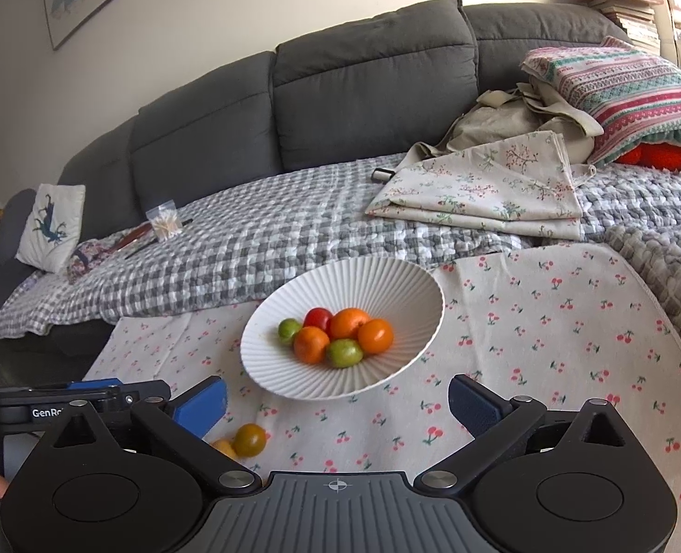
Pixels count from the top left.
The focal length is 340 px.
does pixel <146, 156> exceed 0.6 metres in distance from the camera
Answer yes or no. yes
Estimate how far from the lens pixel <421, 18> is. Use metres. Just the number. 0.730
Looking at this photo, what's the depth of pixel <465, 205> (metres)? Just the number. 0.432
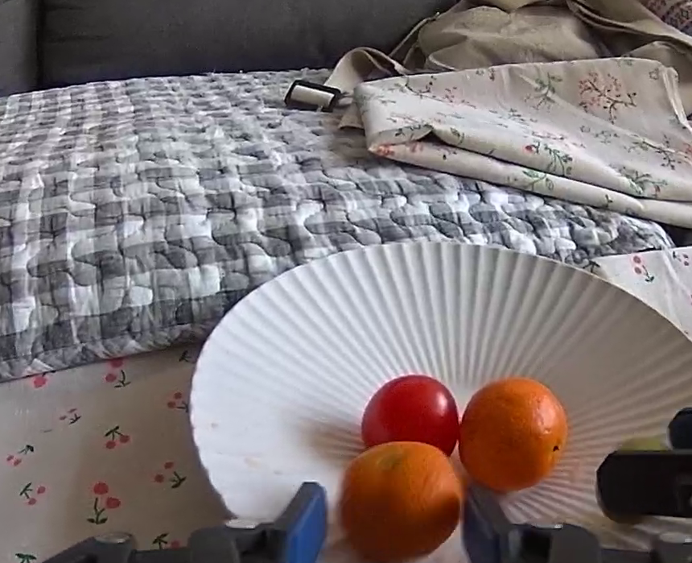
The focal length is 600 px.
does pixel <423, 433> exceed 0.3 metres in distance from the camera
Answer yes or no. no
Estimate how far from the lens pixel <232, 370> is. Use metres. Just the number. 0.229
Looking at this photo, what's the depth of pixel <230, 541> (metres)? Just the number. 0.091
